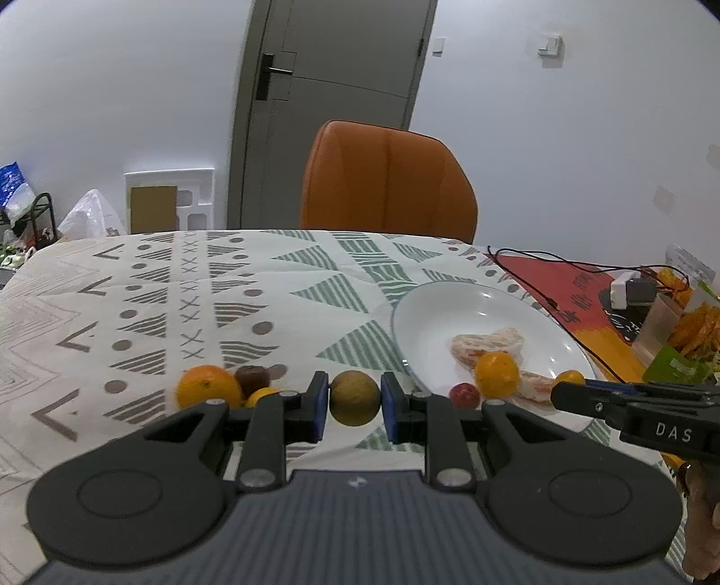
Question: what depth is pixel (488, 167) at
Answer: It's 114.1cm away.

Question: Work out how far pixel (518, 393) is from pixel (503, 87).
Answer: Approximately 121.0cm.

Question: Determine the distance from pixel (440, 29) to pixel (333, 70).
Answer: Estimated: 60.8cm.

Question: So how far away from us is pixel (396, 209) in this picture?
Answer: Approximately 80.8cm.

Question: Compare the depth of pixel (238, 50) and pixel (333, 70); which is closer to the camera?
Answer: The closer one is pixel (238, 50).

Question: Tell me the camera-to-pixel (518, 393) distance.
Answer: Roughly 26.4cm from the viewpoint.

